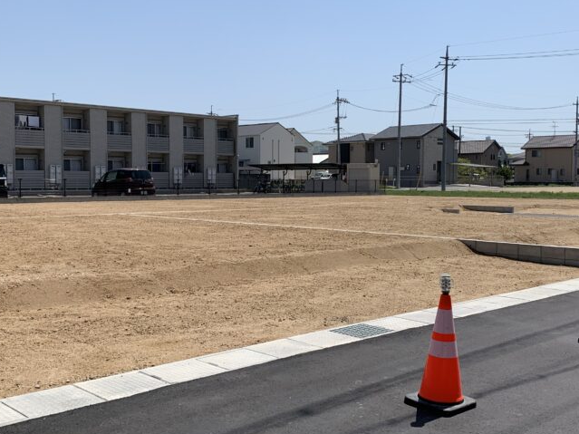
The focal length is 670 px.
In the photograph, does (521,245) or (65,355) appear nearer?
(65,355)

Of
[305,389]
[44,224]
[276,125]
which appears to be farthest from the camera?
[276,125]

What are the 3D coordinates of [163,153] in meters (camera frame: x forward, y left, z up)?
(55.00, 10.32, 5.19)

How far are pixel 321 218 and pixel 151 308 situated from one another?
1401 cm

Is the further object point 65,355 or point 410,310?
point 410,310

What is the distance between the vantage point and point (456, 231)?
18305 millimetres

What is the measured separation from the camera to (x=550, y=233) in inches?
716

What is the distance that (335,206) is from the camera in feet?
102

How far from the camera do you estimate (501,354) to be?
630cm

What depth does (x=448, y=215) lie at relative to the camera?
85.3ft

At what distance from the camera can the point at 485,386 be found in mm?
5357

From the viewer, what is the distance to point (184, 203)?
3288cm

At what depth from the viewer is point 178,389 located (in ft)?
16.9

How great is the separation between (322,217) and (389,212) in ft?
14.9

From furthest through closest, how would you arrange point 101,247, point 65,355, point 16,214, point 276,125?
point 276,125
point 16,214
point 101,247
point 65,355

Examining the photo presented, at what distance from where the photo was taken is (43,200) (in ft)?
111

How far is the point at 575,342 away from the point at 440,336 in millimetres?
2654

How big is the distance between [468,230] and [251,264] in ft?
30.8

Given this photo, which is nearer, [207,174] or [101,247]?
[101,247]

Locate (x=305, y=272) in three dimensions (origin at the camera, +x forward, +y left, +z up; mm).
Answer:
(11534, -280, -951)

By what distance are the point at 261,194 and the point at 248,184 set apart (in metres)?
13.2

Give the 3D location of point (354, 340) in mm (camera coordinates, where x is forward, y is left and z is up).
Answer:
(6733, -654, -1236)

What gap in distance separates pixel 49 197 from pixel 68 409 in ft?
111
